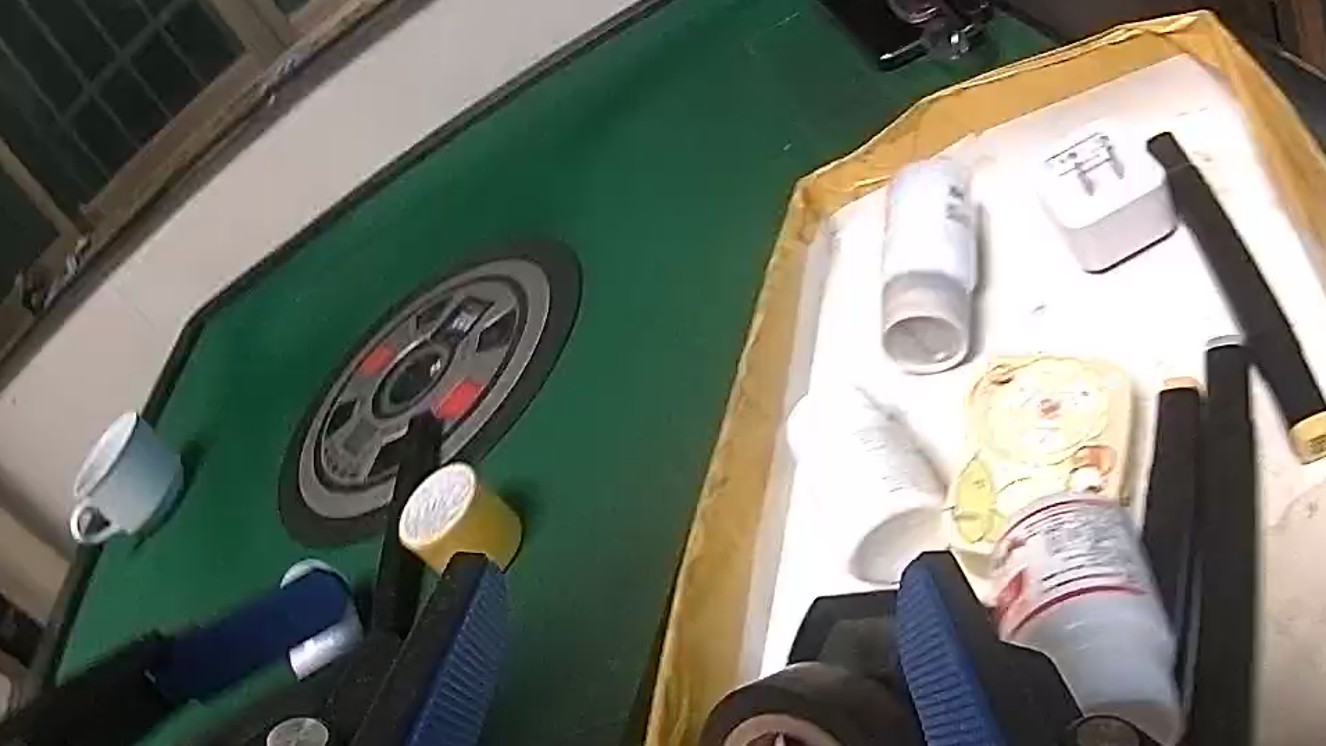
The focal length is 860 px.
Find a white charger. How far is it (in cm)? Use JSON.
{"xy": [1104, 211], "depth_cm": 24.8}
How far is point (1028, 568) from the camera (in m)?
0.16
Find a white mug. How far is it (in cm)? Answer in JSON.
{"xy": [132, 482], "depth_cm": 53.1}
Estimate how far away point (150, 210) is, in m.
1.42
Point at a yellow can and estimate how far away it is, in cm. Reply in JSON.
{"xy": [458, 517], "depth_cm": 30.9}
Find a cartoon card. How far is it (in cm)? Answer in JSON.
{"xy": [1048, 448], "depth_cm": 20.8}
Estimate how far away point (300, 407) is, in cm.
55.0
